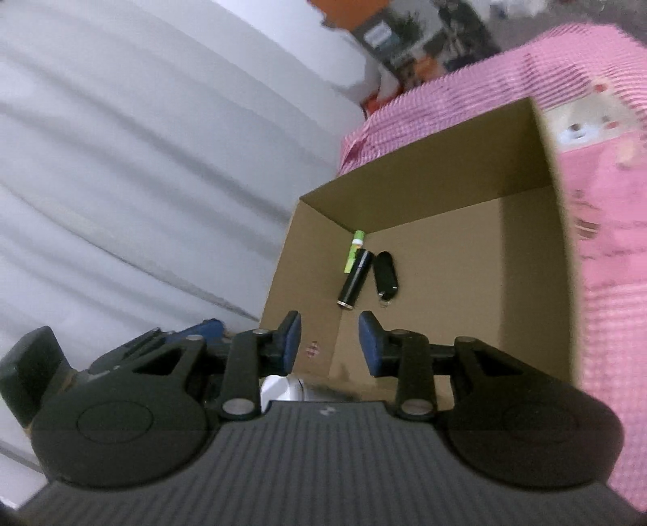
Camera-wise, pixel (441, 359) or the open cardboard box near (424, 174), which is closer?
(1) pixel (441, 359)
(2) the open cardboard box near (424, 174)
1
Please tell me the depth of the black oval key fob near (385, 274) as seen from the camera.
(1) 4.0 inches
(2) 7.8 inches
(3) 15.1 inches
3
Please report the distance between the lens and the green tube near (353, 251).
(1) 57.7 inches
(2) 9.9 inches
(3) 32.1 inches
(4) 17.8 inches
4
What's the as-the-crow-flies distance from the black oval key fob near (385, 274) to the open cardboard box near (424, 174)?
(1) 11.8 inches
(2) 25.8 inches
(3) 2.5 inches
(4) 5.4 inches
4
What is the distance between pixel (482, 374) and the green tube near (353, 251), measured point to point?
(1) 31.0 inches
(2) 15.3 inches
2
For the log: distance between pixel (468, 204) and the black cylinder near (356, 279)?
(1) 0.7 inches
(2) 7.2 inches
(3) 1.6 inches
(4) 3.4 inches
2
As seen in the photo, which lies farther from the camera: pixel (101, 287) or the black cylinder near (356, 279)?
(1) the black cylinder near (356, 279)
(2) pixel (101, 287)
2
How much more distant than pixel (403, 284) is pixel (326, 152)?
(1) 47.9 inches
(2) 103.8 inches
(3) 70.5 inches
(4) 152.9 inches
1
